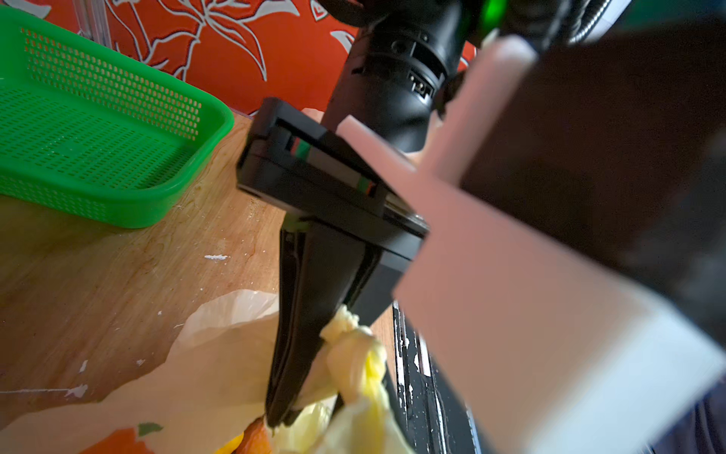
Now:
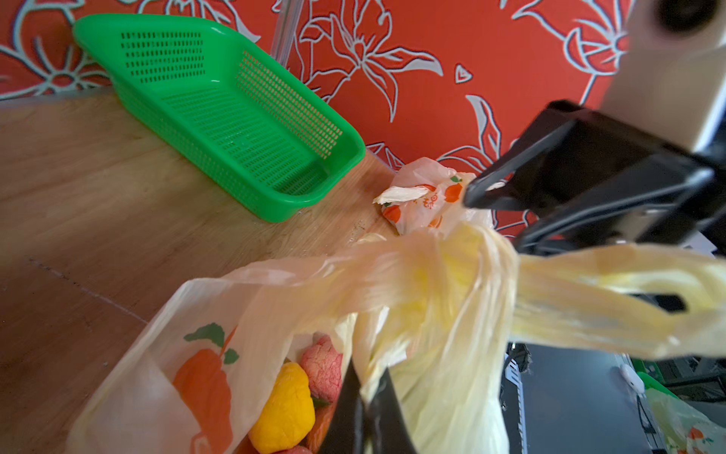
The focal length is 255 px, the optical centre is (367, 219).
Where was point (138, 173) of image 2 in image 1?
out of view
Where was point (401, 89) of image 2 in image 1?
[261, 40]
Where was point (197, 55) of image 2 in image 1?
out of view
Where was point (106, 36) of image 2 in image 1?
out of view
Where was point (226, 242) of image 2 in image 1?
[86, 267]
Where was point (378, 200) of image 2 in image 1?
hidden
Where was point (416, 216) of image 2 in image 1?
hidden
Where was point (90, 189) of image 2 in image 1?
out of view
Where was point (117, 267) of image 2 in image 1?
out of view
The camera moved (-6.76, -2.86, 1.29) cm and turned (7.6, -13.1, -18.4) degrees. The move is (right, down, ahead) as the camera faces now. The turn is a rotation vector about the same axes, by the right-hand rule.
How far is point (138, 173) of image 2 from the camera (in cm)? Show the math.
In image 1: out of view, so can't triangulate
Estimated depth ~ 34.5 cm
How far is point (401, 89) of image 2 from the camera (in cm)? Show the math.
In image 1: (261, 40)
Lens distortion: small, but non-square pixels can throw off triangulation
Estimated depth ~ 65.6 cm
